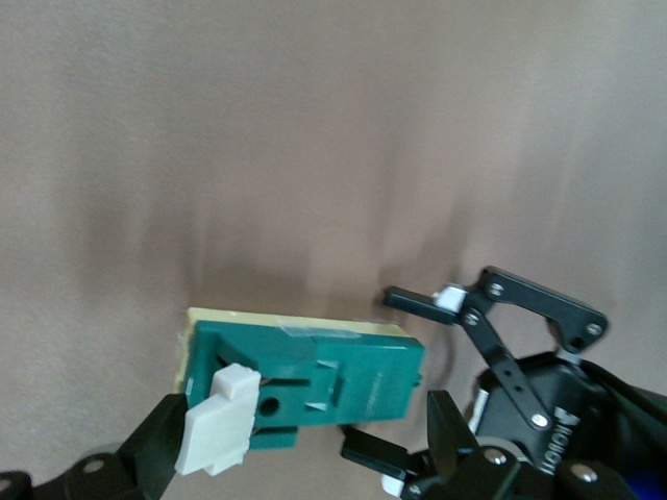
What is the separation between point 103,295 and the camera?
0.169 m

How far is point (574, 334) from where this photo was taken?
18.1cm

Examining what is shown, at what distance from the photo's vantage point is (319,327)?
0.203 m

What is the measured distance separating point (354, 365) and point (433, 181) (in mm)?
111

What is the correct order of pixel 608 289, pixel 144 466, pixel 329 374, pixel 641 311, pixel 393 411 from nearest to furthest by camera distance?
pixel 144 466
pixel 329 374
pixel 393 411
pixel 608 289
pixel 641 311

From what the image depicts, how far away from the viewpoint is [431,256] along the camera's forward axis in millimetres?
242

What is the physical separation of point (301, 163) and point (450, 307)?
0.103 meters

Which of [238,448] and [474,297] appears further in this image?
[474,297]

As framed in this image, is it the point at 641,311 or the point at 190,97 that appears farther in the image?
the point at 641,311

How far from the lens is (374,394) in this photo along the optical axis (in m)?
0.200

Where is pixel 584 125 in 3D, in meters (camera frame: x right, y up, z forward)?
(0.169, 0.086, 0.271)

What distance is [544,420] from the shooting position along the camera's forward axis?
185 mm

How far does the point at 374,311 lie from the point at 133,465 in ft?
0.483

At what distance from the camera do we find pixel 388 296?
0.211 meters

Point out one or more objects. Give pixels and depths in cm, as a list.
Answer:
- white lever (221, 419): 13.8 cm

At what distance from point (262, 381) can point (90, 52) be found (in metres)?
0.139

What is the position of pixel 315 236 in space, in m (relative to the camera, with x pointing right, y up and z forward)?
(-0.011, 0.007, 0.205)

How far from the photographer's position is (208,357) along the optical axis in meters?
0.164
